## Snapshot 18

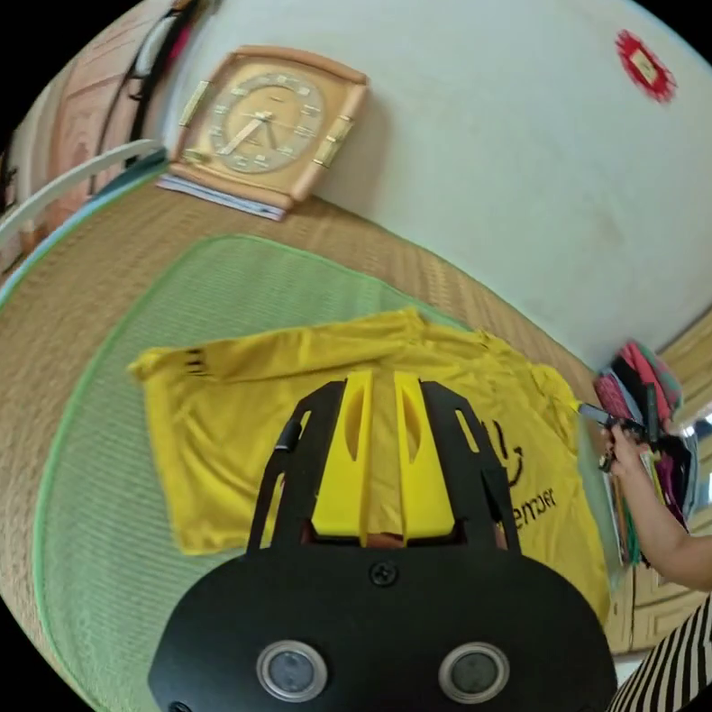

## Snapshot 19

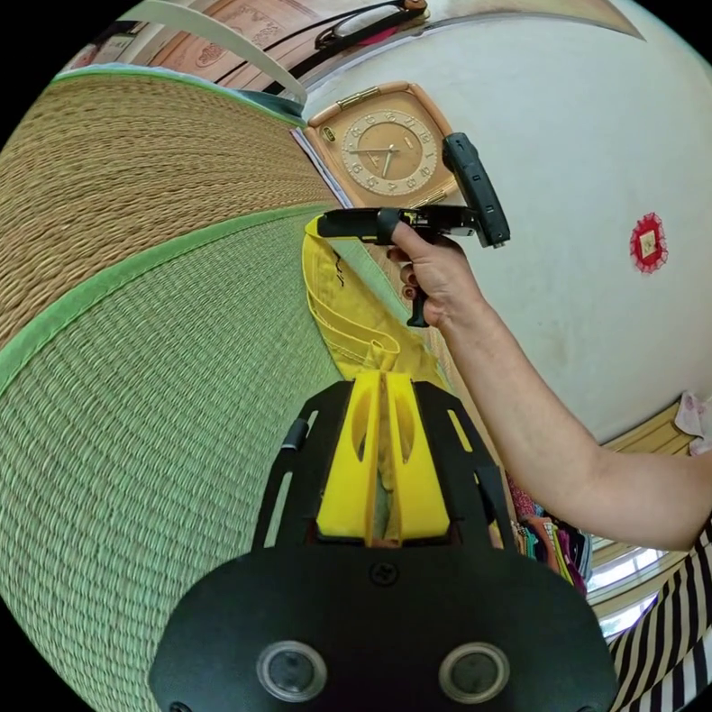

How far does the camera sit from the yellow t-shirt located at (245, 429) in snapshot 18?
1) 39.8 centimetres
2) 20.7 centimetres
2) 20.7 centimetres
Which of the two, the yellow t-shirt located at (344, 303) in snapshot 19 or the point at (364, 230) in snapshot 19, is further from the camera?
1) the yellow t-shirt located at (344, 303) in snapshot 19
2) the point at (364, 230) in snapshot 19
1) the yellow t-shirt located at (344, 303) in snapshot 19
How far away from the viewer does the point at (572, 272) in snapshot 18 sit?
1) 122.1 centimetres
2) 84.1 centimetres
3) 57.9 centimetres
3) 57.9 centimetres
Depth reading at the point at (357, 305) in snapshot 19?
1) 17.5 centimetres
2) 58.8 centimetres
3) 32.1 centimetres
3) 32.1 centimetres
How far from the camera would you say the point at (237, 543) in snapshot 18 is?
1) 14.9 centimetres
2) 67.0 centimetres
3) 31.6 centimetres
1) 14.9 centimetres
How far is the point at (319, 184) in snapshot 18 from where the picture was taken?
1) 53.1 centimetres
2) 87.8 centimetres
1) 53.1 centimetres
